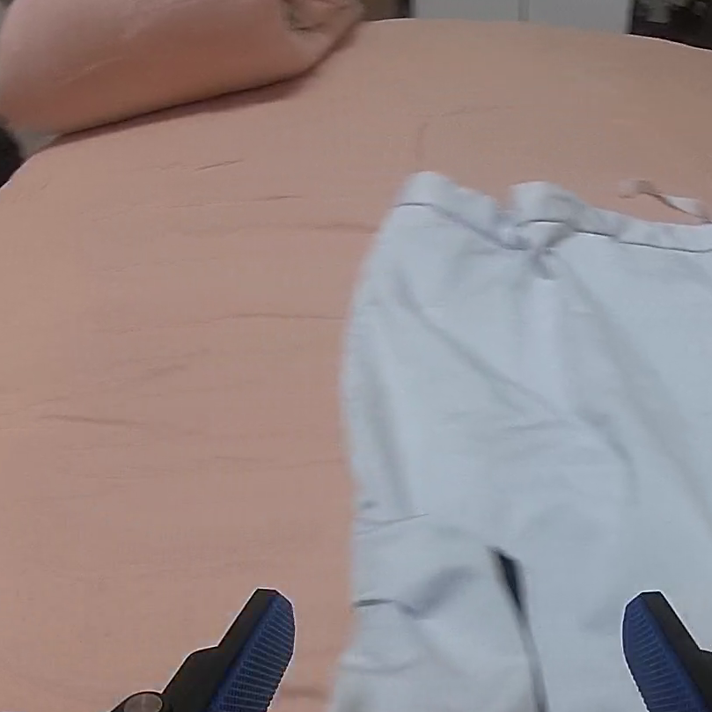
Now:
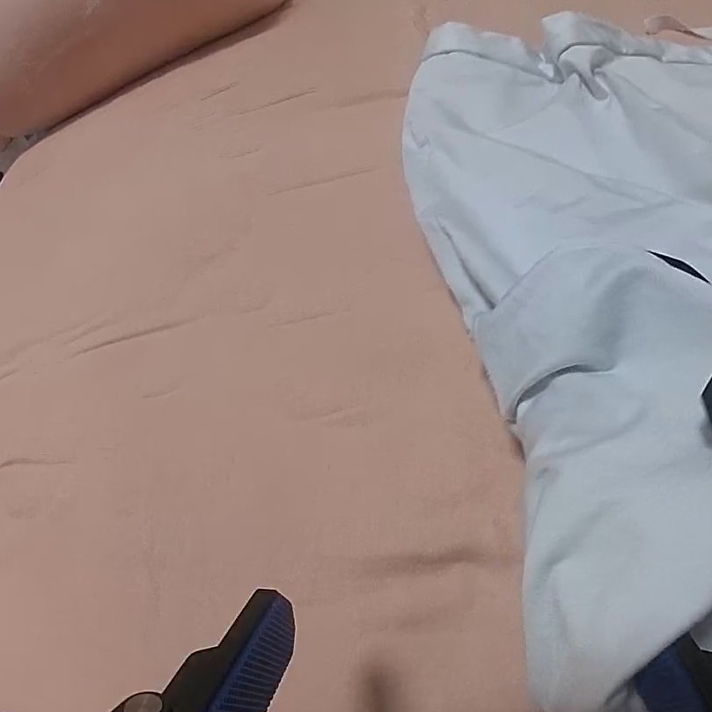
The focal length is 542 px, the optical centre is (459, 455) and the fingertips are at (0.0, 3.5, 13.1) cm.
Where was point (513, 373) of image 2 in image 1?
[362, 583]
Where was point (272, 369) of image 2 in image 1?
[198, 501]
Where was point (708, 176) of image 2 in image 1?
[594, 404]
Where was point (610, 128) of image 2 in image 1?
[538, 321]
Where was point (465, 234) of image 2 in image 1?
[371, 428]
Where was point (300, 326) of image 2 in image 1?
[227, 469]
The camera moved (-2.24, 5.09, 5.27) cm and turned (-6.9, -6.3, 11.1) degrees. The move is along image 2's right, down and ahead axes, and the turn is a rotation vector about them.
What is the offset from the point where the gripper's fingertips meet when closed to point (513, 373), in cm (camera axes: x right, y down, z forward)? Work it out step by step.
Same point in image 1: (362, 583)
Lens distortion: small
Corrected for the turn = (362, 583) rotated by (6.9, 6.3, -11.1) degrees = (443, 525)
Disparity in y = 525 - 373 = 152 px
Pixels from centre = 525 - 455 = 70 px
Depth = (focal length · move down - pixels from centre · move ahead) / disparity = (542 · 5.09 - 70 · 5.27) / 152 = (2758.78 - 368.9) / 152 = 2389.88 / 152 = 15.7 cm
Right of the camera = (x - centre x) · depth / focal length = (513 - 459) · 15.7 / 542 = 1.6 cm
Down from the camera = (y - centre y) · depth / focal length = (373 - 455) · 15.7 / 542 = -2.4 cm
Offset = (right, down, depth) - fingertips = (1.6, -2.4, 15.7) - (0.0, 3.5, 13.1) = (1.6, -5.9, 2.6) cm
Between the fingers? no
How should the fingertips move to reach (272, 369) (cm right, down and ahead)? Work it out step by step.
Same point in image 1: (198, 501)
Lens distortion: too large to triangulate
Depth by eye ≈ 22.0 cm
Right of the camera ≈ -8.0 cm
Down from the camera ≈ -3.7 cm
Offset = (right, down, depth) - fingertips = (-8.0, -3.7, 22.0) - (0.0, 3.5, 13.1) = (-8.0, -7.2, 8.9) cm
Between the fingers? no
